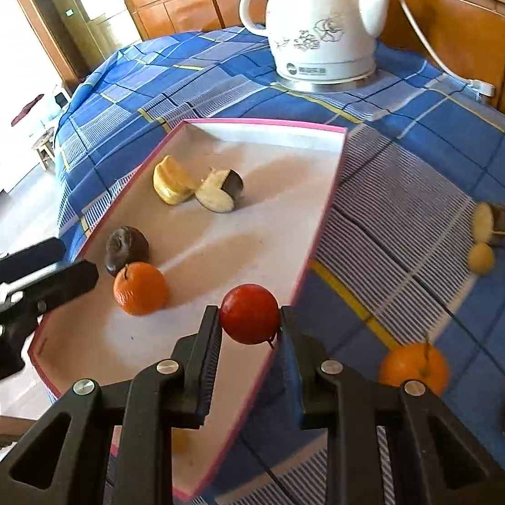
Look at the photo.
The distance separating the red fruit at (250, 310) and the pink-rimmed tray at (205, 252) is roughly 11.8 centimeters.
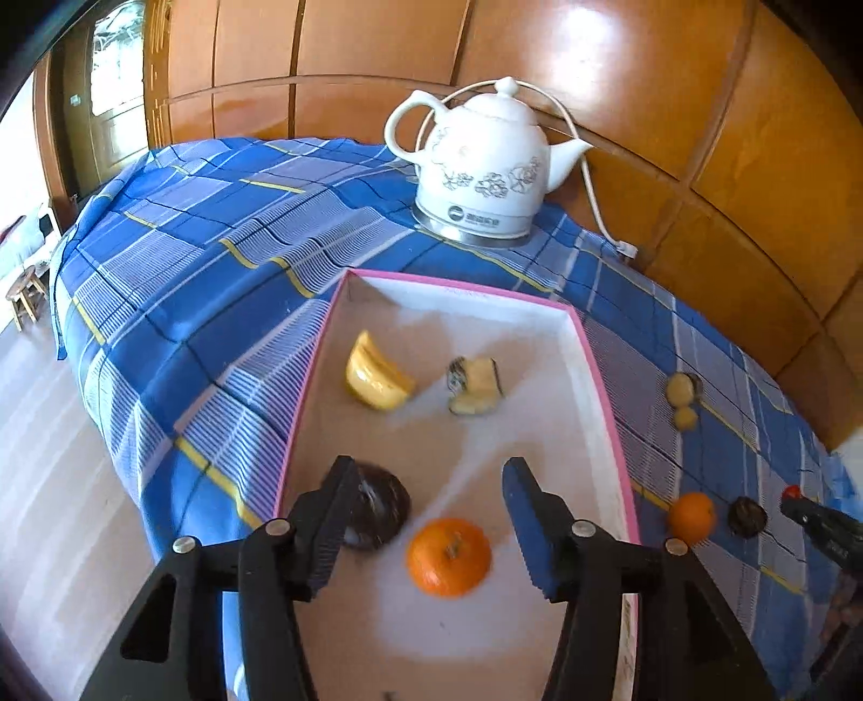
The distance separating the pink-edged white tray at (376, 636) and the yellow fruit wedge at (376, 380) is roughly 14.0 centimeters.
